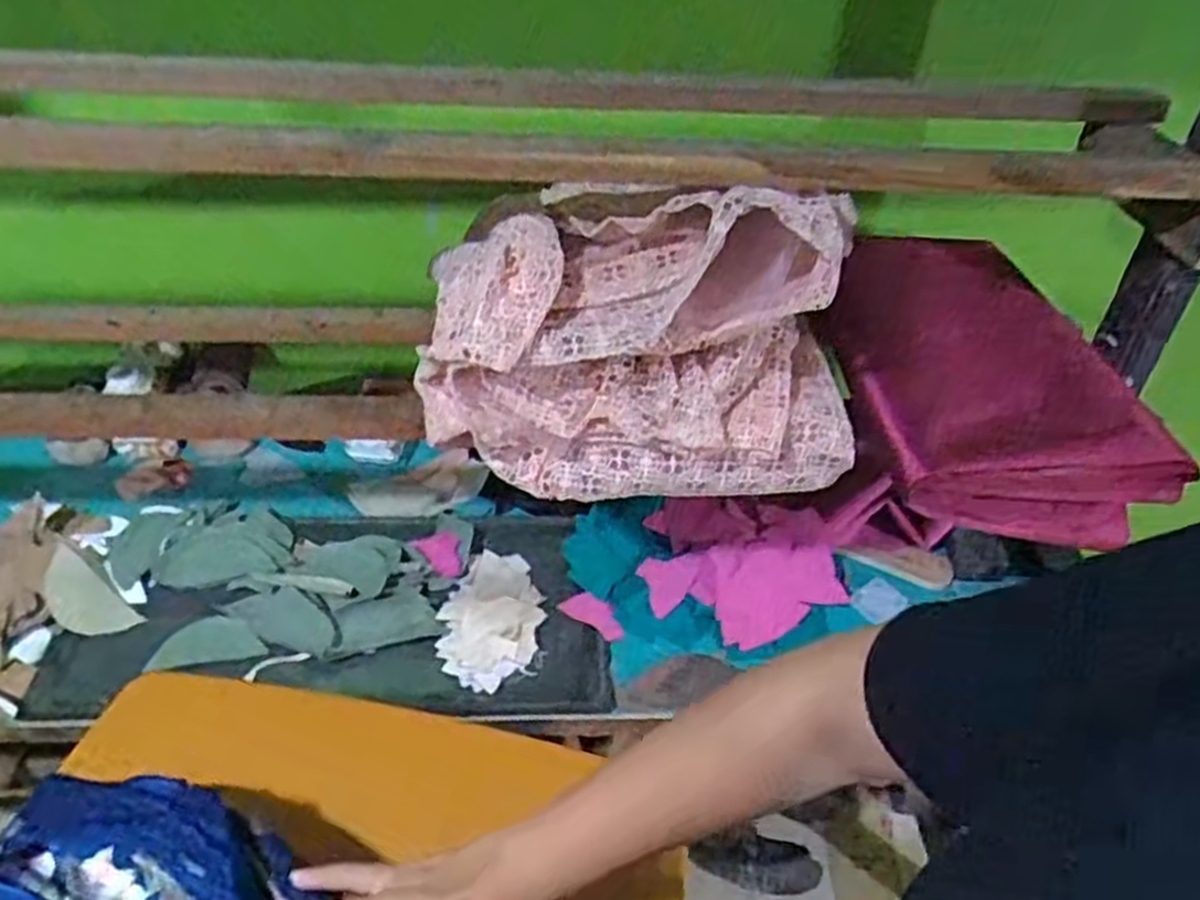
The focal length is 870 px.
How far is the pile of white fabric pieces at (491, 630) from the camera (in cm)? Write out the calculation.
Opposite edges: (489, 550), (489, 694)
Real size ≈ 14.5 cm
Size in pixels = 694 - 550 = 144 px
Distance from the camera = focal length * real size / size in pixels = 870 * 14.5 / 144 = 87.6 cm
